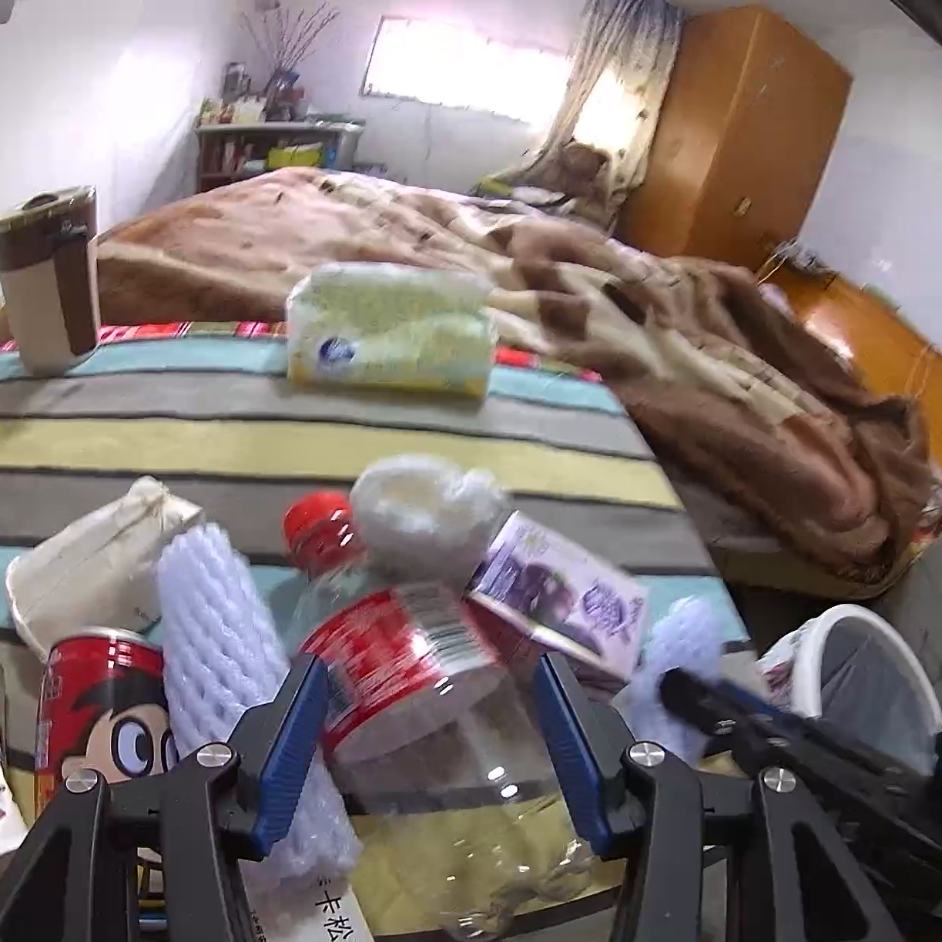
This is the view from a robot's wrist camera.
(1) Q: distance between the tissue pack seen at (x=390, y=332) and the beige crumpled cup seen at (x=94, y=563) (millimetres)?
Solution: 226 millimetres
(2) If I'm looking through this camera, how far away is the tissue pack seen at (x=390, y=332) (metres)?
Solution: 0.287 metres
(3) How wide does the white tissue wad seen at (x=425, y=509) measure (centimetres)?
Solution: 4.0 centimetres
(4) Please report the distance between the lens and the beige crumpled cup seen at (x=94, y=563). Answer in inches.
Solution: 5.5 inches
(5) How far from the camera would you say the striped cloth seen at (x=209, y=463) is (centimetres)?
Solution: 22.7 centimetres
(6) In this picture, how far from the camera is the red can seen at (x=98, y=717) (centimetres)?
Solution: 9.5 centimetres
